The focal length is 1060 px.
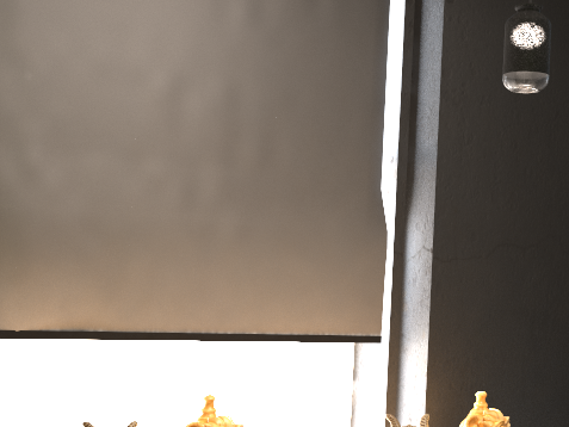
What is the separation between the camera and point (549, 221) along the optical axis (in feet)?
14.7

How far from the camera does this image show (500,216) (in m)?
4.36

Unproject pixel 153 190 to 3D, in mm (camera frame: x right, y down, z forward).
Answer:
(-486, -86, 3920)

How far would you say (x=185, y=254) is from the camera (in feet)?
13.0

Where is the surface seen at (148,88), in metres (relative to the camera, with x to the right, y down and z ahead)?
(-0.50, -0.46, 3.92)

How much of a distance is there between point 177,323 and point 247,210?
0.51 metres

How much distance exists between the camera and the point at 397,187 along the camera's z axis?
4.40 m

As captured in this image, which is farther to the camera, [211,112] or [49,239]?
[211,112]

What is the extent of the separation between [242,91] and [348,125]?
486 mm

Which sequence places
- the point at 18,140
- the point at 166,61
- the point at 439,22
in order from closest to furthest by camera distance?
the point at 18,140 < the point at 166,61 < the point at 439,22

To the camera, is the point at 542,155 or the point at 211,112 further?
the point at 542,155

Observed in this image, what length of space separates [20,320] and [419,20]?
202cm

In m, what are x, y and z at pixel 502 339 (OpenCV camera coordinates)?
(0.91, 0.52, 4.35)

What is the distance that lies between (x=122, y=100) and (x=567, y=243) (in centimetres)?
199

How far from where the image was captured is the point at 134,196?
153 inches

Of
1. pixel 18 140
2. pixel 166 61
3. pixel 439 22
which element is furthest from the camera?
pixel 439 22

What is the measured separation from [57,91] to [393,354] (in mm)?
1727

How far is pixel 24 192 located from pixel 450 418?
189 centimetres

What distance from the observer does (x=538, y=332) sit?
4438mm

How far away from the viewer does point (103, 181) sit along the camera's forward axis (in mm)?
3832

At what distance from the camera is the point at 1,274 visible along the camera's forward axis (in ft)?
12.0

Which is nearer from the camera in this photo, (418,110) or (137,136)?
(137,136)

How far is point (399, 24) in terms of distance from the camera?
4459 mm
